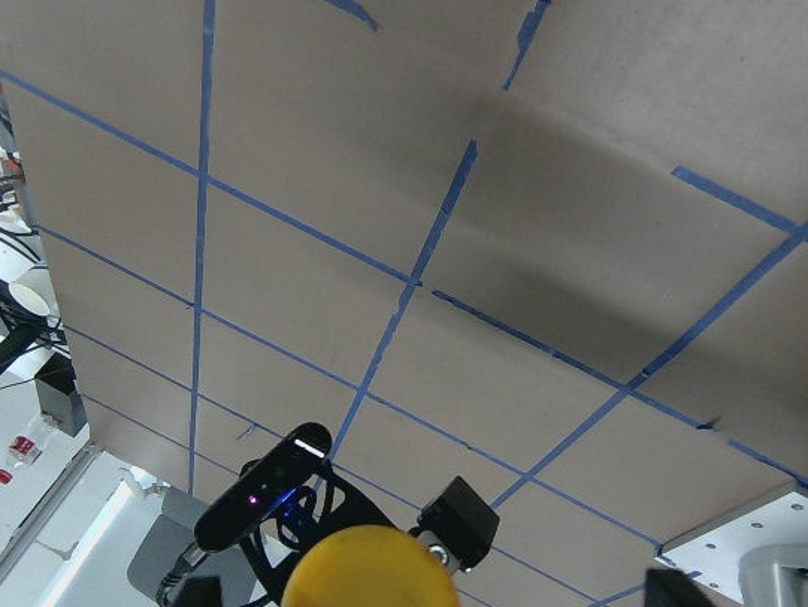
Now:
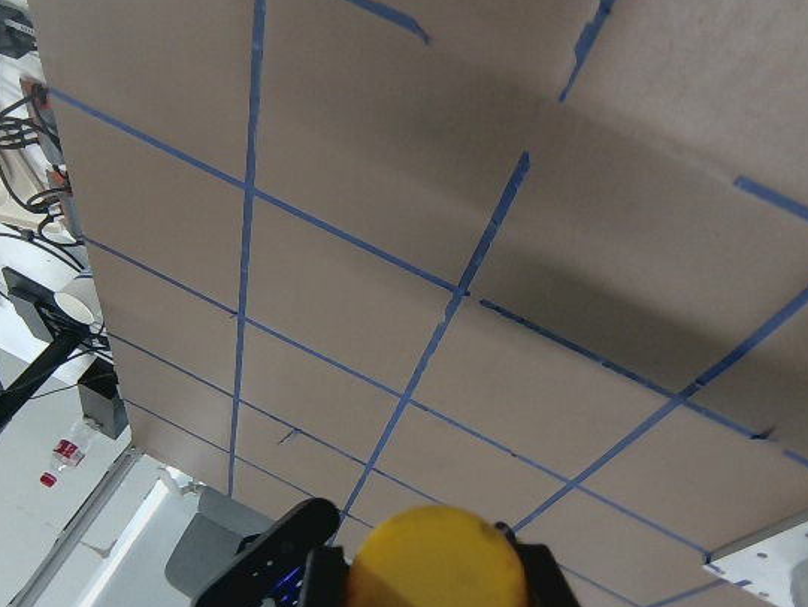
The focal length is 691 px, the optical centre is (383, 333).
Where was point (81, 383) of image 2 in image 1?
[38, 378]
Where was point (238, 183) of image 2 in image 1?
[191, 170]
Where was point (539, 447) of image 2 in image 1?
[494, 440]
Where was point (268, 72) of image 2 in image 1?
[219, 57]
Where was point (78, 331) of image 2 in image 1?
[35, 324]
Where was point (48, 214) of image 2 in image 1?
[2, 202]
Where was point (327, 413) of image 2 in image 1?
[286, 407]
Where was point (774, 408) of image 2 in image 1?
[717, 399]
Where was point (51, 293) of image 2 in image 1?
[6, 285]
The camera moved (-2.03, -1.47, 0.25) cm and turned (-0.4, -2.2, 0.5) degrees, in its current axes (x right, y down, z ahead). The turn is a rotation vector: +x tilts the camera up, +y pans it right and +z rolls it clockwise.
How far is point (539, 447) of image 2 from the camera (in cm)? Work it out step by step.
Match in image 1: (494, 440)
Lens distortion: small
Corrected for the turn = (494, 440) rotated by (0.4, 2.2, -0.5) degrees = (522, 435)
Shift in x = 522 - 539 = -17 px
Pixels from centre = 522 - 383 = 139 px
Depth = (focal length × move right - pixels from centre × move ahead) / shift = (691 × (-2.03) - 139 × 0.25) / (-17) = (-1402.73 - 34.75) / (-17) = -1437.48 / (-17) = 84.6 cm
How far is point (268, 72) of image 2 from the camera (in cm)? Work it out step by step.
Match in image 1: (219, 57)
Lens distortion: small
Corrected for the turn = (219, 57) rotated by (0.4, 2.2, -0.5) degrees = (244, 55)
Shift in x = 244 - 268 = -24 px
Pixels from centre = 244 - 383 = -139 px
Depth = (focal length × move right - pixels from centre × move ahead) / shift = (691 × (-2.03) - (-139) × 0.25) / (-24) = (-1402.73 - (-34.75)) / (-24) = -1367.98 / (-24) = 57.0 cm
